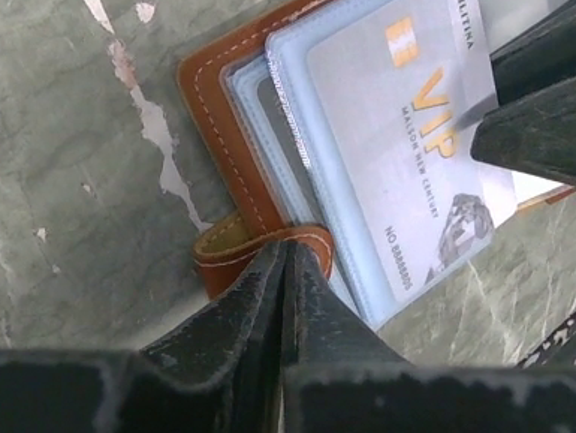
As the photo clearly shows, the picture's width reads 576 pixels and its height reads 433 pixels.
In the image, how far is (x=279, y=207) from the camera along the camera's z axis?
0.491ft

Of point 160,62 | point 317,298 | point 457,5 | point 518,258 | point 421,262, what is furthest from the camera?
point 518,258

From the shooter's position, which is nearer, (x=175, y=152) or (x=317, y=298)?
(x=317, y=298)

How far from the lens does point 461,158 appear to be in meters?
0.169

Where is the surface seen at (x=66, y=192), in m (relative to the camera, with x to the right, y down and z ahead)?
(-0.048, -0.005, 0.128)

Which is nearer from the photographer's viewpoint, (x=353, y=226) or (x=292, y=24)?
(x=292, y=24)

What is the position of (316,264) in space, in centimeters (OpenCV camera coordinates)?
(0.6, 1.0, 12.9)

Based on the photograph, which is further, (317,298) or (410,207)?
(410,207)

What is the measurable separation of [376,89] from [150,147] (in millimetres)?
57

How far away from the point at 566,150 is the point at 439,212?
42 millimetres

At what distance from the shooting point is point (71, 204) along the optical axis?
0.423 ft

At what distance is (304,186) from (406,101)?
35 millimetres

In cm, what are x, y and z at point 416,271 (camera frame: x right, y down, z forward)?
(3.9, 1.7, 17.7)

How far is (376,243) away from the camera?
0.165 metres

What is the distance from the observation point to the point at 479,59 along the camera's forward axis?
15.9cm

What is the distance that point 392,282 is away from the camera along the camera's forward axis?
173 millimetres

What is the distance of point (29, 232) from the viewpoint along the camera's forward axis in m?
0.126

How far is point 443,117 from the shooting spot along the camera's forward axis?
6.31 inches

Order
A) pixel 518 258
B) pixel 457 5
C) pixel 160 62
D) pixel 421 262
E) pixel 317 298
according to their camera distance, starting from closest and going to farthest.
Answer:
pixel 317 298 → pixel 160 62 → pixel 457 5 → pixel 421 262 → pixel 518 258

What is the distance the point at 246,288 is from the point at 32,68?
0.061m

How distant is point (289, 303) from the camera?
0.346ft

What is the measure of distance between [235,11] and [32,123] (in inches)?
2.01

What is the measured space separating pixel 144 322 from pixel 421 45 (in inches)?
3.90
